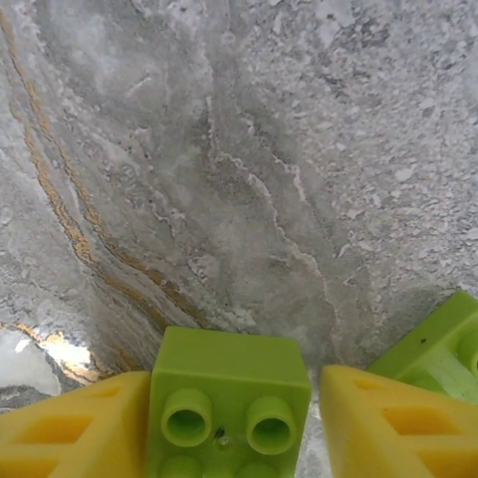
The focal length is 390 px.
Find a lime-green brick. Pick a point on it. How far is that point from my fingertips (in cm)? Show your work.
Where the fingertips would meet: at (236, 386), depth ≈ 9.3 cm
Lime-green brick: at (232, 392), depth ≈ 7.6 cm
Forward = object depth − fingertip depth = 7.6 − 9.3 = -1.7 cm
Right of the fingertips ≈ -0.1 cm
Down from the fingertips ≈ -0.5 cm
Distance = √(forward² + right² + down²) = √((-1.7)² + (-0.1)² + (-0.5)²) = 1.8 cm
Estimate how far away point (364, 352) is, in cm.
9.5
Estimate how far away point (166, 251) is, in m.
0.088
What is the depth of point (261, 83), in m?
0.080
